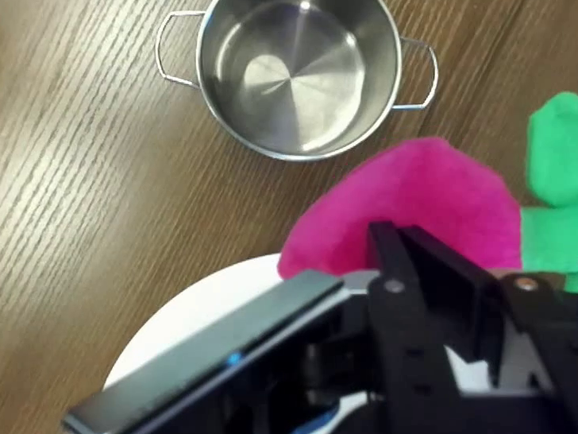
Guess how far the basin near x=190, y=312 is from the lens. (in inches)
Maybe 11.3 in.
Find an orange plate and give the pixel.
I can't spot any orange plate.
Estimate the distance from the camera to pixel x=502, y=246. (in inches)
It's roughly 6.5 in from the lens.
